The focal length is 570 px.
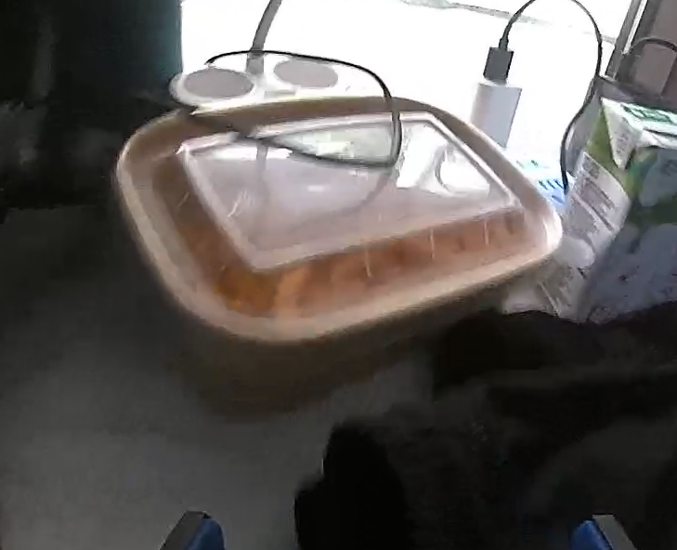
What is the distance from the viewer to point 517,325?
0.747ft

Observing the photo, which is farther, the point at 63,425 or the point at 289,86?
the point at 289,86

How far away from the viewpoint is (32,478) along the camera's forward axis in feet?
0.55

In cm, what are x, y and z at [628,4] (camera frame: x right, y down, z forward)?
(21.7, -22.6, 37.5)

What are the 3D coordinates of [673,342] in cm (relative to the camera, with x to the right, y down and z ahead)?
(15.2, 2.6, 22.7)

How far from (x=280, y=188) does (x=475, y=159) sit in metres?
0.09

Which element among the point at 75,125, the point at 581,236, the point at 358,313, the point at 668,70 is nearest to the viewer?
the point at 358,313

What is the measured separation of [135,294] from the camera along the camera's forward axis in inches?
9.50

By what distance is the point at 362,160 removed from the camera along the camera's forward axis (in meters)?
0.22

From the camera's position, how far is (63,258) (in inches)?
10.01

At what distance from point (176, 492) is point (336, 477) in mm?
55

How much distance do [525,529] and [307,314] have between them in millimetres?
89

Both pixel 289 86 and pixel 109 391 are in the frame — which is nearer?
pixel 109 391

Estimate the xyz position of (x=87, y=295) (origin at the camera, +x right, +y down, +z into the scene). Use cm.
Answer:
(-11.2, 0.6, 23.7)

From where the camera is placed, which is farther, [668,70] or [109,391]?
[668,70]

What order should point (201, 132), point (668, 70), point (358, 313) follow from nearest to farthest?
point (358, 313) < point (201, 132) < point (668, 70)

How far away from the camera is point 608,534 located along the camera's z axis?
3.53 inches

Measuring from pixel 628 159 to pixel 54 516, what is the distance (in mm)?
245

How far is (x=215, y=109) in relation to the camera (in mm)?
220

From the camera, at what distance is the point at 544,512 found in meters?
0.15

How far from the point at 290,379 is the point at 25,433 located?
10.2cm

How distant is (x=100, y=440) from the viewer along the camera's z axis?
0.18 m

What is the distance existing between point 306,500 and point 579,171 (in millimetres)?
180
